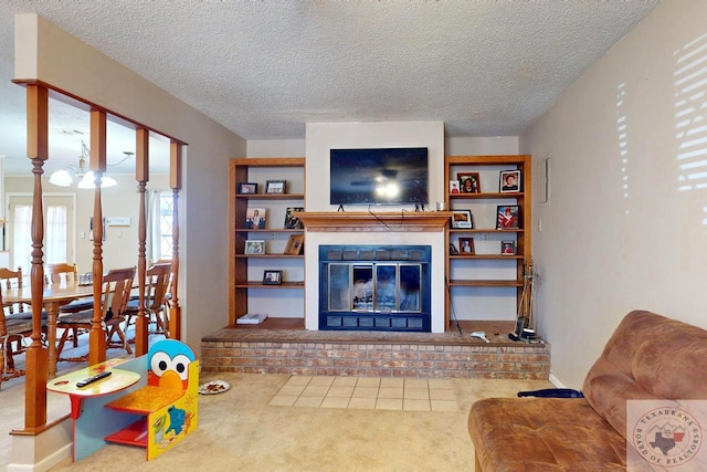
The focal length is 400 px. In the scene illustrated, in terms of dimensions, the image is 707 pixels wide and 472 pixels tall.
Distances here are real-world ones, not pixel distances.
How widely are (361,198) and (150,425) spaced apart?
2.63m

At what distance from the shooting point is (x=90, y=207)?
6996 mm

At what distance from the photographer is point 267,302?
4.87m

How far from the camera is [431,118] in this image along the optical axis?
3955 millimetres

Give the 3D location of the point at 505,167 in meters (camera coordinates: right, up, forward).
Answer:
(1.78, 0.80, 4.64)

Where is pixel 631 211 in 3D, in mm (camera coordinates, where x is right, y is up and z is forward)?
(1589, 139, 2264)

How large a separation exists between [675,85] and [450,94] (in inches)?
64.6

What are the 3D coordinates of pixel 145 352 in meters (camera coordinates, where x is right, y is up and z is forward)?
(-1.63, -0.91, 3.10)

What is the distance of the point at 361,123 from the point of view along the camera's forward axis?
161 inches

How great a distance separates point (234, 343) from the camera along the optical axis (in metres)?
3.79

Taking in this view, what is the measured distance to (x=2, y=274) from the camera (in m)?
4.03

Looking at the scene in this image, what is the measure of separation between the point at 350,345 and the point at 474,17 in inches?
110

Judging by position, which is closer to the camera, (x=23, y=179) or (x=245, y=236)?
(x=245, y=236)

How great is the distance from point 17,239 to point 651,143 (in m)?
9.03

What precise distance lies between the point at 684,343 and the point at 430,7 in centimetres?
187

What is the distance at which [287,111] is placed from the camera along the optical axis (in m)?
3.74

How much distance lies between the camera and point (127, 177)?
687 cm

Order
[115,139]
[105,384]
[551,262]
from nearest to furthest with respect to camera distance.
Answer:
[105,384] < [551,262] < [115,139]

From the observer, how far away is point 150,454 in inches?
89.7

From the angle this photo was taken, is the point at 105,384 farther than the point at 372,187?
No

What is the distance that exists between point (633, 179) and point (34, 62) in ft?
10.9

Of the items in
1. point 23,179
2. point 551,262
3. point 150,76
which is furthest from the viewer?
point 23,179
